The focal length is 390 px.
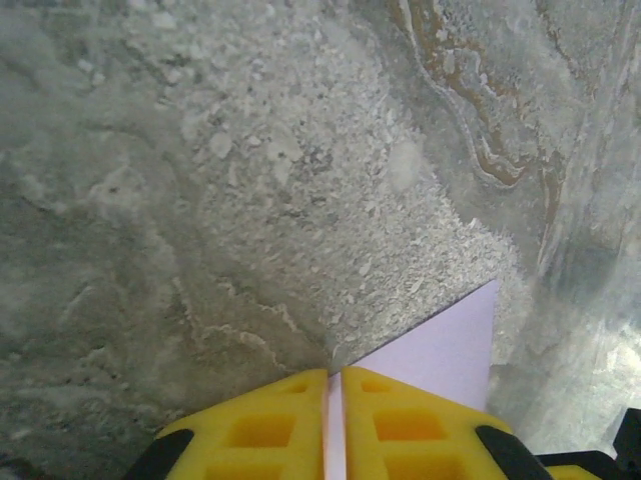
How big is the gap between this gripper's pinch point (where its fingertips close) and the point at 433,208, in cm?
5.4

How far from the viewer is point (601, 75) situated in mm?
163

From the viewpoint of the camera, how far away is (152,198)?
0.197 feet

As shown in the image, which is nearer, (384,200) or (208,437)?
(208,437)

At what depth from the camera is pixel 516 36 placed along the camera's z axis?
115 mm

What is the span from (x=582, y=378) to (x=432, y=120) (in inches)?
9.56

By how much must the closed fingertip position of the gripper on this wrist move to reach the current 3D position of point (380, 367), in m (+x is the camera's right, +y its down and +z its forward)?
(0.014, 0.000, 0.015)

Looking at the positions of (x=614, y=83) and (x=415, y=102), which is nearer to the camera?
(x=415, y=102)

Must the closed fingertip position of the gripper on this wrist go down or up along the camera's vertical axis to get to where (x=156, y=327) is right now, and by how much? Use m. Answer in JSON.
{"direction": "up", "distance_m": 0.021}

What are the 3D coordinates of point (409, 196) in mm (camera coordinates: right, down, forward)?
(21, -11, 100)

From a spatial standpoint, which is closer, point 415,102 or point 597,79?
point 415,102

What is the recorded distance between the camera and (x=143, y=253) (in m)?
0.061

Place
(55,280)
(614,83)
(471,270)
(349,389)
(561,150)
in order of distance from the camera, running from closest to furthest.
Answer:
(55,280) < (349,389) < (471,270) < (561,150) < (614,83)

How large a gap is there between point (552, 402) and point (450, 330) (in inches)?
5.71

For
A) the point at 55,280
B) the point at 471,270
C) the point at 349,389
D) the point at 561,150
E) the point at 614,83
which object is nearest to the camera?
the point at 55,280

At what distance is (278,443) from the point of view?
0.071m

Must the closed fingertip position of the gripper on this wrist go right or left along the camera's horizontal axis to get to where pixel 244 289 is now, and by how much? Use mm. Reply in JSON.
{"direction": "left", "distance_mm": 17}

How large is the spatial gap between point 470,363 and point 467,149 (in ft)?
0.259

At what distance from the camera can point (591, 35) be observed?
149 mm

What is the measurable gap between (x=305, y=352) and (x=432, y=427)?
3.2 centimetres

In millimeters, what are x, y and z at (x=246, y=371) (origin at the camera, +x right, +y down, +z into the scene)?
(-16, 26, 79)

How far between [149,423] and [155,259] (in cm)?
3.0

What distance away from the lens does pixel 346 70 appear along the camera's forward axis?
0.078 metres

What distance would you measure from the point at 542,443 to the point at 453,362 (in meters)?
0.146

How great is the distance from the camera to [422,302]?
114 millimetres

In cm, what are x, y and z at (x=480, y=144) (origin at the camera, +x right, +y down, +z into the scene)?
(4.6, -2.8, 11.5)

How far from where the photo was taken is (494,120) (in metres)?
0.117
